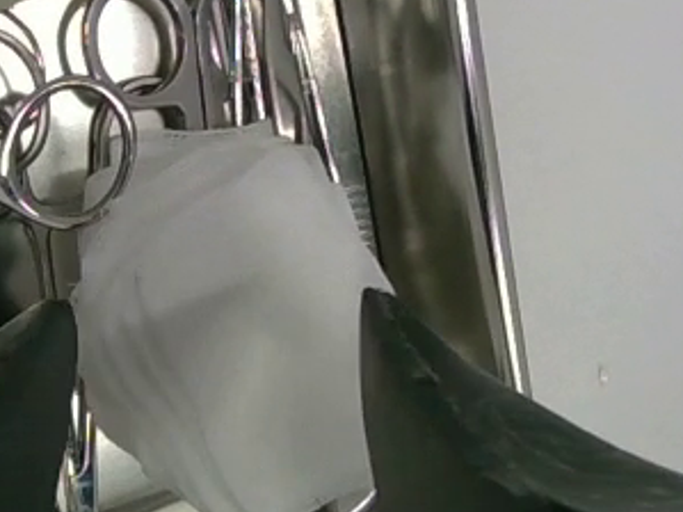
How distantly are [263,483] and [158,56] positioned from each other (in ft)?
0.308

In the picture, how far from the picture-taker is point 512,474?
8.0 cm

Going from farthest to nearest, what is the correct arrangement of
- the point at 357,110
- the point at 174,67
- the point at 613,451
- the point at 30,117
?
the point at 357,110
the point at 174,67
the point at 30,117
the point at 613,451

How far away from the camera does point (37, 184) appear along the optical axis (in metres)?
0.184

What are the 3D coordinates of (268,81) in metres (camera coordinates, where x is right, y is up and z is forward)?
(-0.017, 0.039, 0.200)

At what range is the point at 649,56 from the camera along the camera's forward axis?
0.907 feet

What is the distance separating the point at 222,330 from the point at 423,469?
7.0 cm

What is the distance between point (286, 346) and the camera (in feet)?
0.573

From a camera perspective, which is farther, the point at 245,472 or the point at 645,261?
the point at 645,261

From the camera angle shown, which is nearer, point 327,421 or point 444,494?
point 444,494

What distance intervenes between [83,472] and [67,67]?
0.273 ft

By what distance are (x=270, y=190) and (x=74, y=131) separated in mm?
46

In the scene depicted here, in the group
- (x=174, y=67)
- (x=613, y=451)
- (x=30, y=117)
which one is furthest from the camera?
(x=174, y=67)

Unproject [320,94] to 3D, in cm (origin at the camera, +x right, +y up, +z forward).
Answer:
(-0.5, 3.8, 21.3)

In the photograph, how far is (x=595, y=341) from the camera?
0.920 feet

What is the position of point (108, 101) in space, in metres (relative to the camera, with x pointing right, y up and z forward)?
(-0.046, 0.030, 0.172)

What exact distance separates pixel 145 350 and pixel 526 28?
144mm

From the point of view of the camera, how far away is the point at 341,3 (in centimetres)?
21.6

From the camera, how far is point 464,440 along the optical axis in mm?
91

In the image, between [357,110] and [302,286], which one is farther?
[357,110]

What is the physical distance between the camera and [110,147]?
0.182 meters

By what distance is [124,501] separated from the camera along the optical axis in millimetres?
207

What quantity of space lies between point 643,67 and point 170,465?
0.186 metres
